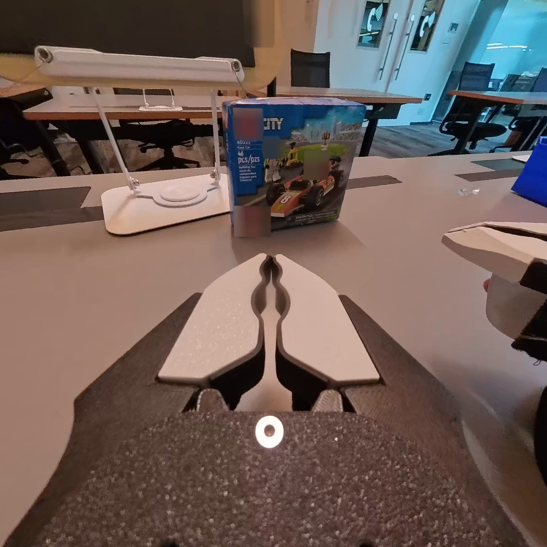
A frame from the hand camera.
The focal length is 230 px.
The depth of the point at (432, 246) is 31.3 cm.
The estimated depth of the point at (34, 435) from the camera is 14.0 cm.
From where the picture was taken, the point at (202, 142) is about 330.2 cm away.
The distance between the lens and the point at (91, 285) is 23.5 cm.
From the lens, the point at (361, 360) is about 6.9 cm away.
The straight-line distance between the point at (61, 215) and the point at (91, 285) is 18.4 cm.
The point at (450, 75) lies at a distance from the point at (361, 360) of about 716.7 cm.
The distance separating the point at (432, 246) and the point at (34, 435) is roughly 42.4 cm.
